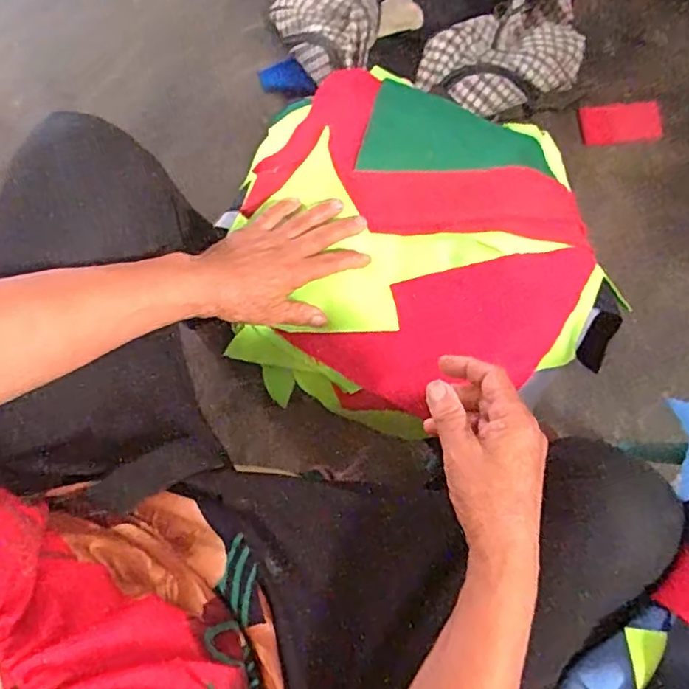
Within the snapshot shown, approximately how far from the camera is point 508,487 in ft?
1.122

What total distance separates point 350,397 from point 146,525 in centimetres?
23.3

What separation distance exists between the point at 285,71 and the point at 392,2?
0.793 ft

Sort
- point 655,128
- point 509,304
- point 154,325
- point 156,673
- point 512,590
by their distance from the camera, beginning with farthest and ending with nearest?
point 655,128
point 509,304
point 154,325
point 512,590
point 156,673

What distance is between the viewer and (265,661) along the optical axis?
1.116 ft

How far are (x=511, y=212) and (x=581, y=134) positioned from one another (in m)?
0.483

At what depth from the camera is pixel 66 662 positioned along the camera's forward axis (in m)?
0.235

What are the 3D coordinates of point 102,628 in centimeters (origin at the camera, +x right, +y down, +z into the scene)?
(-10.7, 12.5, 26.1)

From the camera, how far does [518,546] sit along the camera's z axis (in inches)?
13.03

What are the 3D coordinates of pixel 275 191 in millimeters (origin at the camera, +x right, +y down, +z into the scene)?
(-65, -145, 559)

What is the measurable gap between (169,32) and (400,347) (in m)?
0.737

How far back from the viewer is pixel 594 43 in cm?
93.8

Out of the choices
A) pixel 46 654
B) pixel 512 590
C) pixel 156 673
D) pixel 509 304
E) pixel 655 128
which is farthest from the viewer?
pixel 655 128

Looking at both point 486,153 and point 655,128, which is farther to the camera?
point 655,128

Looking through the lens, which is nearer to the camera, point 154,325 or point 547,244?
point 154,325

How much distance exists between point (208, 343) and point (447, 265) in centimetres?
24.5

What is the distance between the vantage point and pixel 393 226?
1.789 feet

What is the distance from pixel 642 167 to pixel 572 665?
0.794 meters

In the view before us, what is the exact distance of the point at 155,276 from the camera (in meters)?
0.439

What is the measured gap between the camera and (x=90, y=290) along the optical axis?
1.322ft

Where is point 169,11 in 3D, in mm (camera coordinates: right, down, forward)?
(-285, -542, 963)

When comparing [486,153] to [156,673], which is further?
[486,153]

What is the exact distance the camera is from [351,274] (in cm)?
54.3
